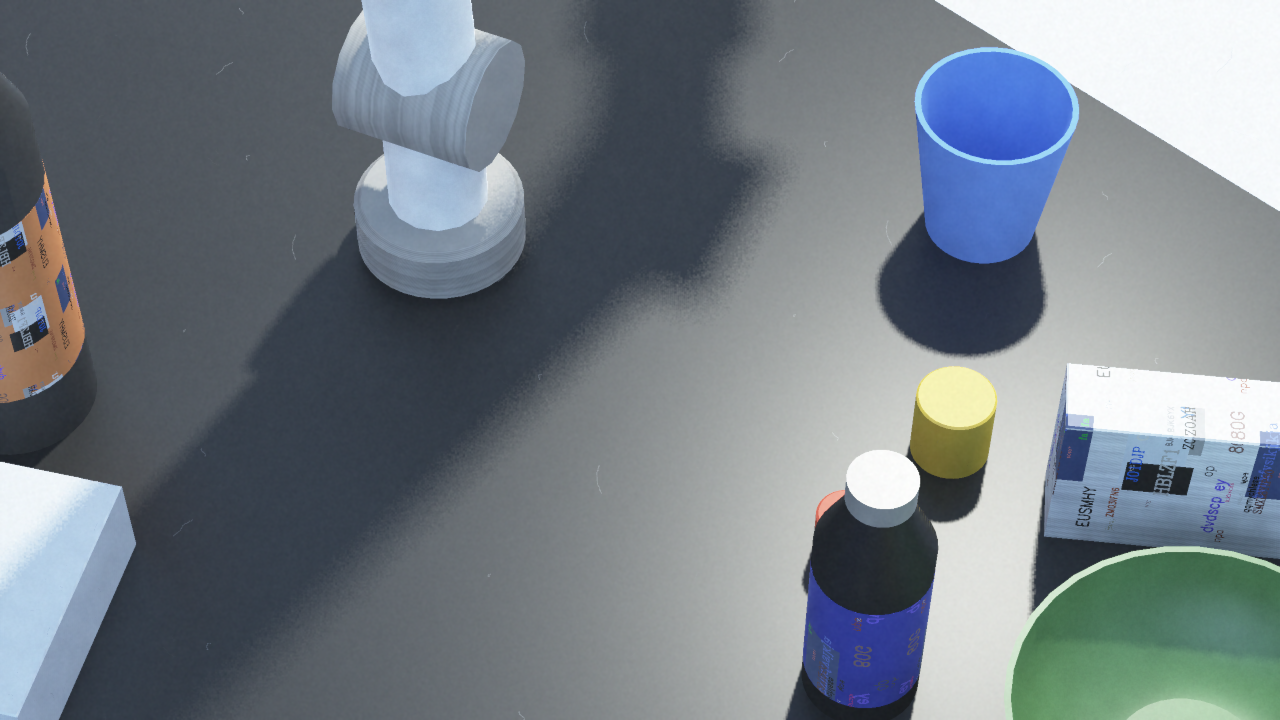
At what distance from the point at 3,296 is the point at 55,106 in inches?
10.05

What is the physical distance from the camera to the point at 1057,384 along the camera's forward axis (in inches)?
52.16

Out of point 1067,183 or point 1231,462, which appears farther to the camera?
point 1067,183

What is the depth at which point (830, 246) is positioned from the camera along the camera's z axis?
1.381 metres

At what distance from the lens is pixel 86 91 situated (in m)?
1.451

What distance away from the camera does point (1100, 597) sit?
120.6 cm

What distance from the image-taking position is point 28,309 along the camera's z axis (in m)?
1.229

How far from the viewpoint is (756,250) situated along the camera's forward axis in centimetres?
138.0

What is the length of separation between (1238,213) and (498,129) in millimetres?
390

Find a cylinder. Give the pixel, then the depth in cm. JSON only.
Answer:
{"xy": [953, 422], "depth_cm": 125.9}

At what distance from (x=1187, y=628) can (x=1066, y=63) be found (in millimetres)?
1188

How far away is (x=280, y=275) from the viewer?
4.492 ft

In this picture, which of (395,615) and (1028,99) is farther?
(1028,99)

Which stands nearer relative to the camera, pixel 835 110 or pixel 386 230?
pixel 386 230

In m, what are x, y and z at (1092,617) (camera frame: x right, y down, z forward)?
(0.202, 0.115, 1.207)

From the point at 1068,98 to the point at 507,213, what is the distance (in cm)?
28.3

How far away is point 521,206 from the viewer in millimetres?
1356

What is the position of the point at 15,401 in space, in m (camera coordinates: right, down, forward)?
(-0.293, 0.019, 1.268)
